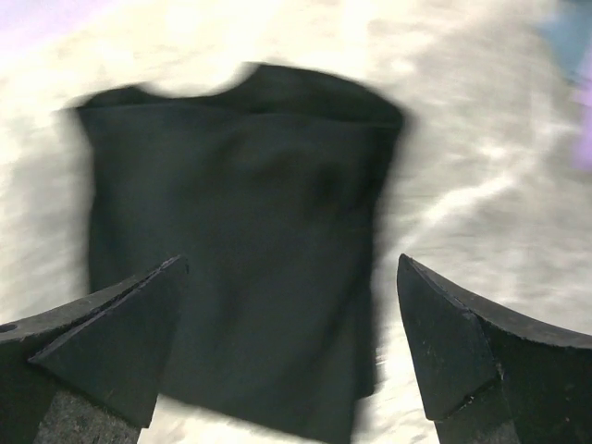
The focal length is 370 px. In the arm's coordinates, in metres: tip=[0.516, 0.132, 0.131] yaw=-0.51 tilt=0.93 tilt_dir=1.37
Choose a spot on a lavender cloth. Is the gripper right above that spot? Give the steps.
Lavender cloth: pixel (31, 23)
Going straight down, the gripper lands at: (357, 245)
Offset right in the image: about -0.302 m
Offset up in the image: about 0.199 m
Image right, in the arm's axes = (cos(yaw), sin(yaw)) = (cos(-0.51), sin(-0.51)) = (0.873, -0.488)
Image up, in the arm's axes = (-sin(yaw), cos(yaw)) = (0.488, 0.873)
Move = offset right * image right + offset up * image up = -0.302 * (0.873, -0.488) + 0.199 * (0.488, 0.873) = (-0.167, 0.321) m
New position = tip + move = (0.516, 0.132) + (-0.167, 0.321) = (0.349, 0.453) m
Distance to move = sqrt((-0.167)^2 + 0.321^2) = 0.362 m
Lined up (within 0.02 m)? 0.362 >= 0.02, so no
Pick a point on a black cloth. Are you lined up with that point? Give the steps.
Black cloth: pixel (253, 179)
Going straight down, the gripper lands at: (357, 245)
Offset right in the image: about -0.078 m
Offset up in the image: about 0.047 m
Image right, in the arm's axes = (cos(yaw), sin(yaw)) = (cos(-0.51), sin(-0.51)) = (0.873, -0.488)
Image up, in the arm's axes = (-sin(yaw), cos(yaw)) = (0.488, 0.873)
Move = offset right * image right + offset up * image up = -0.078 * (0.873, -0.488) + 0.047 * (0.488, 0.873) = (-0.045, 0.079) m
New position = tip + move = (0.516, 0.132) + (-0.045, 0.079) = (0.471, 0.211) m
Distance to move = sqrt((-0.045)^2 + 0.079^2) = 0.091 m
Lined up (within 0.02 m)? 0.091 >= 0.02, so no
